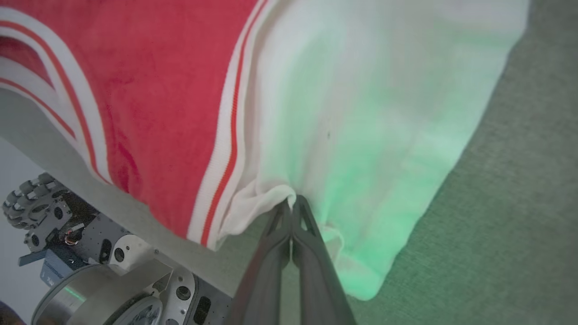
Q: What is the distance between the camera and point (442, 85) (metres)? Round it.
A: Roughly 0.09 m.
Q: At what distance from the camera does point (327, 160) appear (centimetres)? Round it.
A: 10 cm, roughly.
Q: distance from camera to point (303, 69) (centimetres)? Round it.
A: Around 10 cm.
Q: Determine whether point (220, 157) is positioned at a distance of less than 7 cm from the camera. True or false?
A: False.
